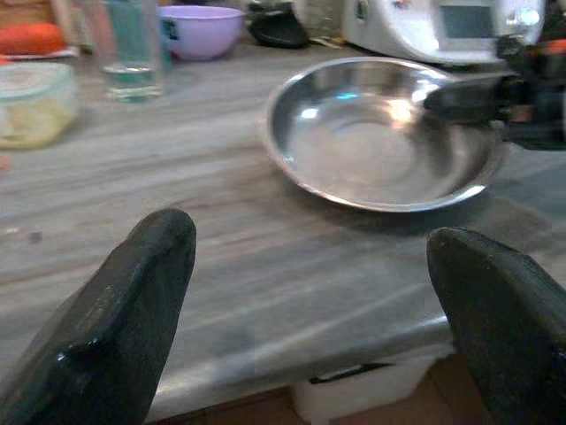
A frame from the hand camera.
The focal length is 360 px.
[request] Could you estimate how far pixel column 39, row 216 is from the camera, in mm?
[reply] approx. 217 millimetres
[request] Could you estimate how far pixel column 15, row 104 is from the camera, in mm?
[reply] approx. 264 millimetres
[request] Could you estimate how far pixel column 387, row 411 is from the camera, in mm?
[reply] approx. 845 millimetres
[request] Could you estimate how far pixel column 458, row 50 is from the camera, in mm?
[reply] approx. 520 millimetres
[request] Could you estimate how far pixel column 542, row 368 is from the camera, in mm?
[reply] approx. 60 millimetres
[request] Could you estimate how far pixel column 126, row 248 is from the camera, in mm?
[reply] approx. 74 millimetres
